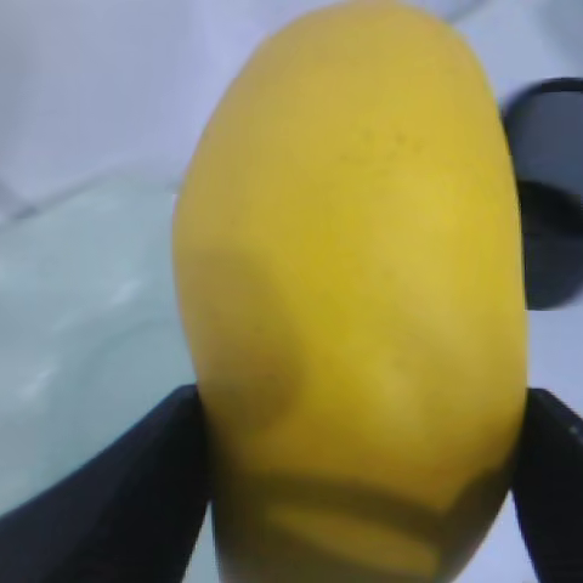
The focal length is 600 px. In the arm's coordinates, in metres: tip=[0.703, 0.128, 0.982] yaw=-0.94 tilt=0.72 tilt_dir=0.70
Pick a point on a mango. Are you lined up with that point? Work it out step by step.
Mango: at (354, 293)
Where the gripper would land if lowered straight down: (358, 426)
Offset right in the image ≈ 0.002 m
Offset up in the image ≈ 0.013 m
Image right, in the arm's axes = (cos(yaw), sin(yaw)) = (cos(-0.94), sin(-0.94)) = (0.590, -0.808)
Image up, in the arm's axes = (-sin(yaw), cos(yaw)) = (0.808, 0.590)
Move = offset right * image right + offset up * image up = 0.002 * (0.590, -0.808) + 0.013 * (0.808, 0.590) = (0.012, 0.006) m
Target = tip + move = (0.703, 0.128) + (0.012, 0.006) = (0.715, 0.134) m
Length of the move = sqrt(0.012^2 + 0.006^2) = 0.013 m
Lined up (within 0.02 m)? 0.013 < 0.02, so yes
